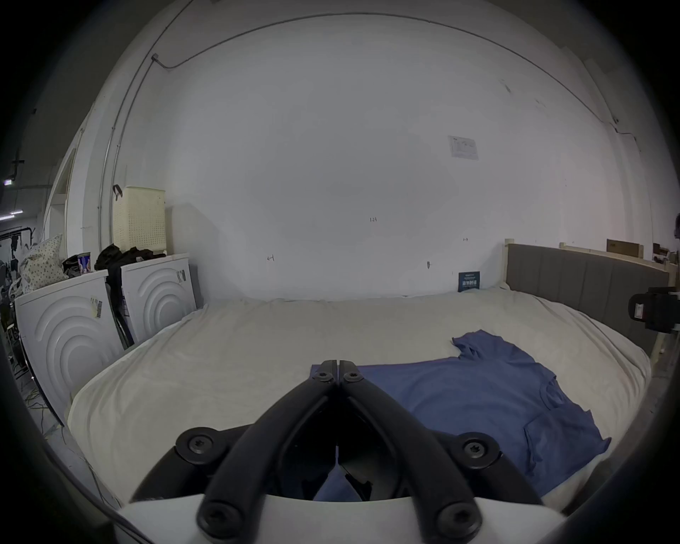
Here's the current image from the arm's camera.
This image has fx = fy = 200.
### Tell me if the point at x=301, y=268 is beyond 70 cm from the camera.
yes

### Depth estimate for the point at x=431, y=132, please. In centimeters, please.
around 101.9 cm

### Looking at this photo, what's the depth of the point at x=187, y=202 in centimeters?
around 117.4 cm

